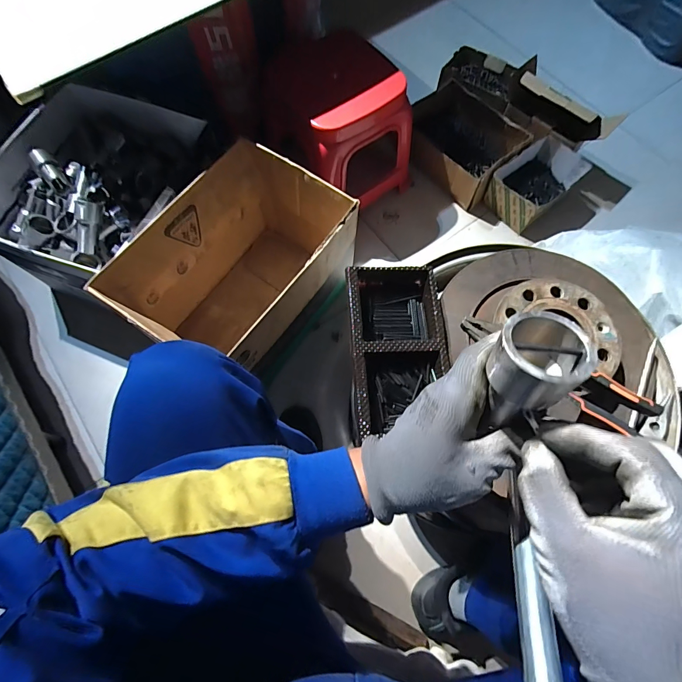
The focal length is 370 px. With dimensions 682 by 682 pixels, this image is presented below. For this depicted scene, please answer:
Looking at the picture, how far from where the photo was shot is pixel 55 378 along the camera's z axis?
0.75m

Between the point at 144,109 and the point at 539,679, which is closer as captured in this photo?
the point at 539,679

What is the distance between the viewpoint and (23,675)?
0.17 m

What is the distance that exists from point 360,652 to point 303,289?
492mm

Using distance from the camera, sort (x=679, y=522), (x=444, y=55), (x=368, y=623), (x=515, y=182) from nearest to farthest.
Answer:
(x=679, y=522), (x=368, y=623), (x=515, y=182), (x=444, y=55)

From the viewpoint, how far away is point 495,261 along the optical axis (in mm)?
501

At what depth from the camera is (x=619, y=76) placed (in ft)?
3.49

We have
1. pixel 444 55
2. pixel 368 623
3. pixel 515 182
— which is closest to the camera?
pixel 368 623

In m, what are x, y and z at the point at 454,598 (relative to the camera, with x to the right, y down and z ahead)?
(0.182, 0.414, 0.589)

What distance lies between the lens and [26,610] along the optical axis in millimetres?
193

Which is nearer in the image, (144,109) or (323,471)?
(323,471)

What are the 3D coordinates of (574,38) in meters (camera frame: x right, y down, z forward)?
(0.706, -0.915, 1.109)

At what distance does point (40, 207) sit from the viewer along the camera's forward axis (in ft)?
2.02

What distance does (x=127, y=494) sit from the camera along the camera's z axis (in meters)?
0.24

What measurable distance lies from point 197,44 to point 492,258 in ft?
2.01

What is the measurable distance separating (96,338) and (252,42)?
27.07 inches

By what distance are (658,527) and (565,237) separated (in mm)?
798

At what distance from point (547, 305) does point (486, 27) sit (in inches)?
43.65

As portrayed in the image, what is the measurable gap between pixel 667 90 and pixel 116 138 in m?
1.42

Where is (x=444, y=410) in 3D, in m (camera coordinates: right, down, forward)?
(0.066, 0.044, 0.232)

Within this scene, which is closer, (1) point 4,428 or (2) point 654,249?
(1) point 4,428

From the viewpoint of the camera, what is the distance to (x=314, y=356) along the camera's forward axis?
833 mm

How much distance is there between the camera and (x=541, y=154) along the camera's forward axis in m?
0.91
